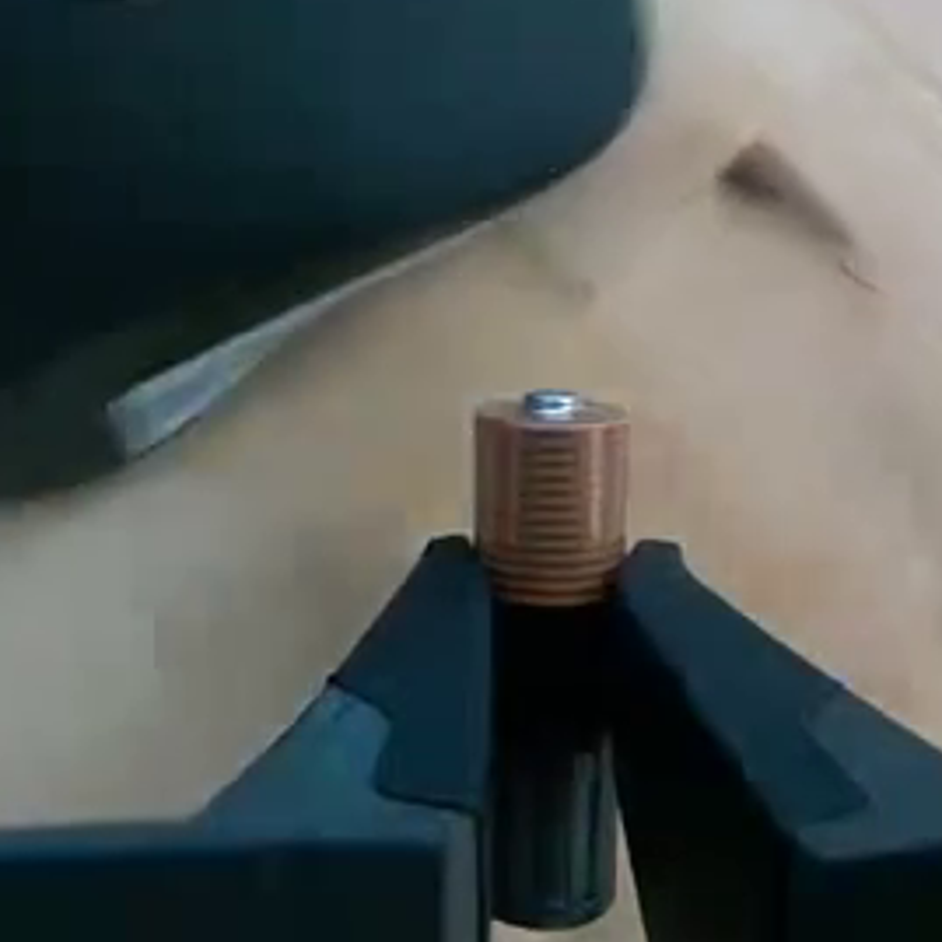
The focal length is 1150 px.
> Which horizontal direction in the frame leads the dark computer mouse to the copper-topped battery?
right
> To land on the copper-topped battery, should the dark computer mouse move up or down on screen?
down
